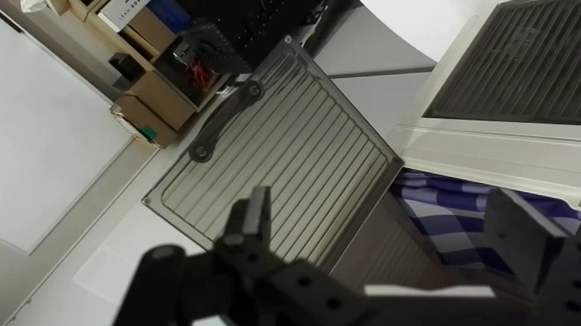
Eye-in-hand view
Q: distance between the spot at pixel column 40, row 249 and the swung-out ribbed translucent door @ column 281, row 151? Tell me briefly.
About 243.0 cm apart.
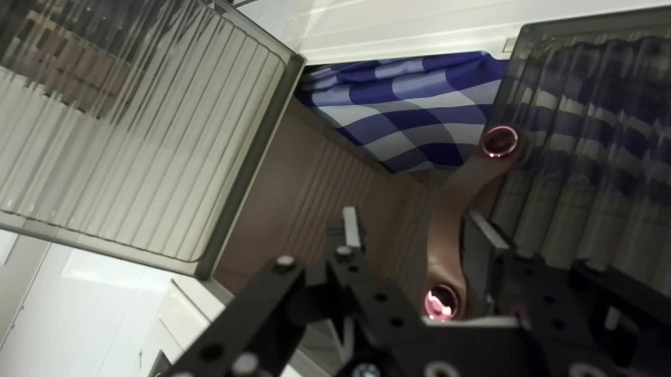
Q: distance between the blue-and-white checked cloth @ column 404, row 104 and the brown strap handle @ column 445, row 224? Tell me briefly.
About 16.4 cm apart.
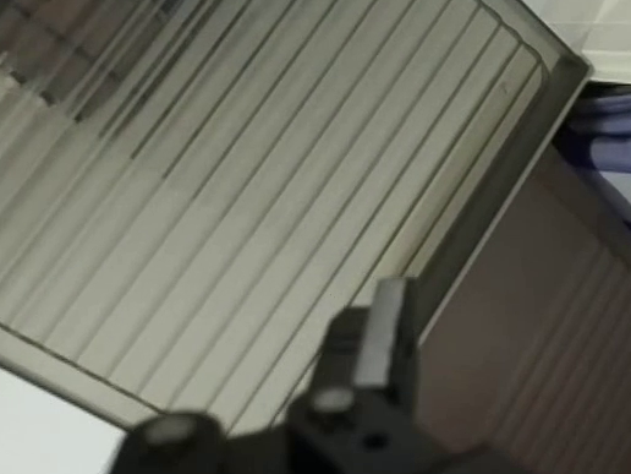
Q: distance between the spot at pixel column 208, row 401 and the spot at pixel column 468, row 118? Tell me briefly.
About 14.0 cm apart.
